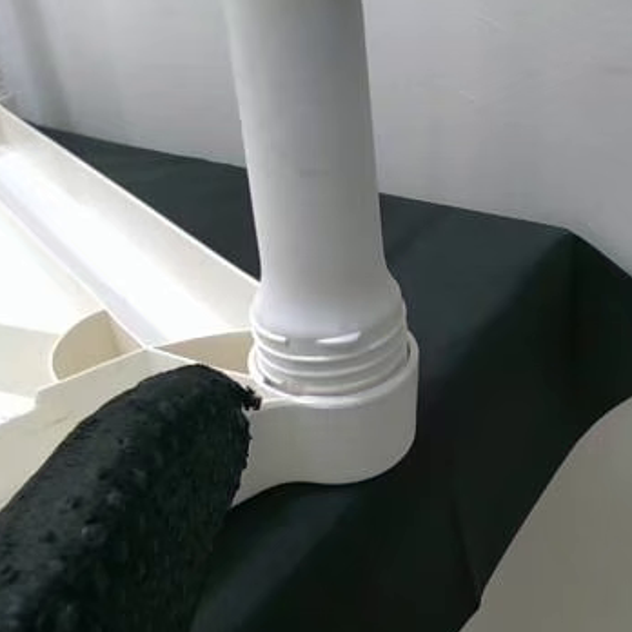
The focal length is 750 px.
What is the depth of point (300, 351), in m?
0.24
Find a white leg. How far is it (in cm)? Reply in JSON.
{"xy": [329, 322], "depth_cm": 24.3}
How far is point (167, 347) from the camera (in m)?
0.26
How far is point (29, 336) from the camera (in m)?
0.28
